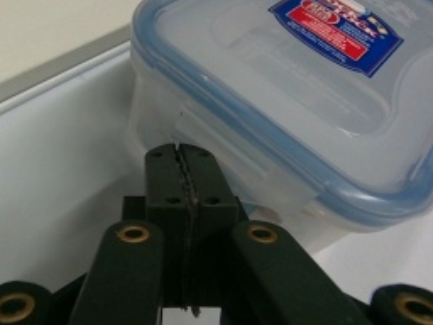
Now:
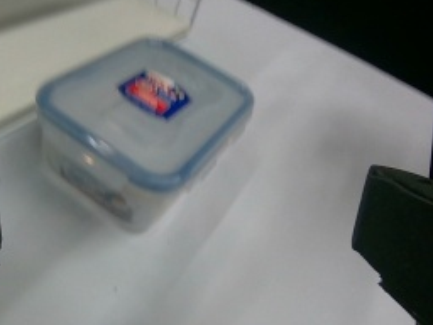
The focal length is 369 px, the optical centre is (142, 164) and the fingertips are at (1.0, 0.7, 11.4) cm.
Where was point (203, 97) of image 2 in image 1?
[419, 35]
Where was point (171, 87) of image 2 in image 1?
[361, 13]
